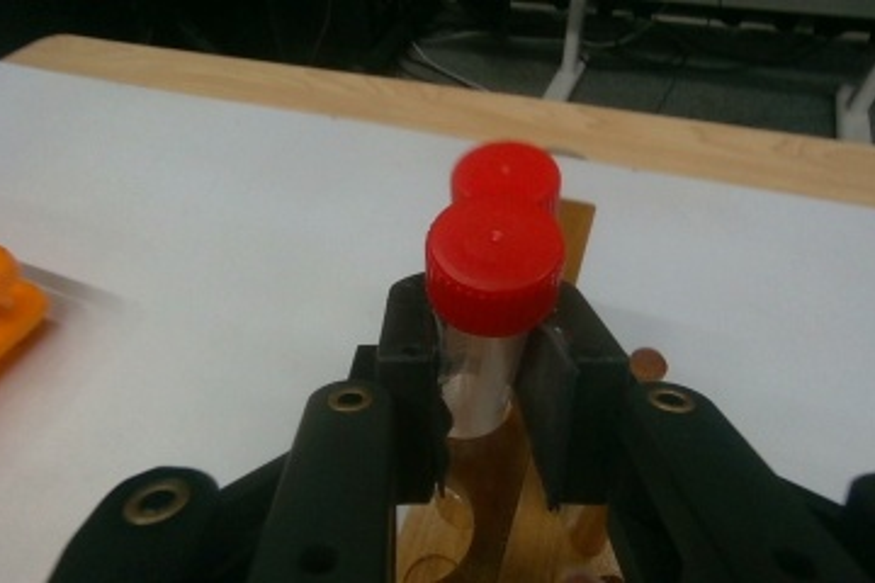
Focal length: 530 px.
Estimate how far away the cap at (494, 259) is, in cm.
7.0
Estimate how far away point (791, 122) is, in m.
1.385
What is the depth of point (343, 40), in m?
1.465
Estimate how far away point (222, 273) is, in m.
0.271
